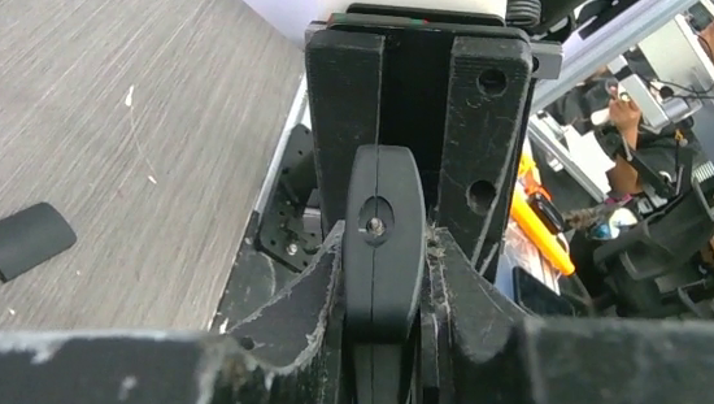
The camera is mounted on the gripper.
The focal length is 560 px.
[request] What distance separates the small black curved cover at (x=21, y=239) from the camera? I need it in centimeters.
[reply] It's roughly 39.6 cm from the lens.
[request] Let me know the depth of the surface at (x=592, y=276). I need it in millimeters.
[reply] 2823 mm from the camera.
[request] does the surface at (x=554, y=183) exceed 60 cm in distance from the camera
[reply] Yes
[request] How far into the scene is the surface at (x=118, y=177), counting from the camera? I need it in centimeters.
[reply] I'd estimate 47.9 cm.
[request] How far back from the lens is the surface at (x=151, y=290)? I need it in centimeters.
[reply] Roughly 45.0 cm.
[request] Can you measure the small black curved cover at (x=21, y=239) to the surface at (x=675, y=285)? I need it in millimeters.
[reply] That's roughly 2956 mm.
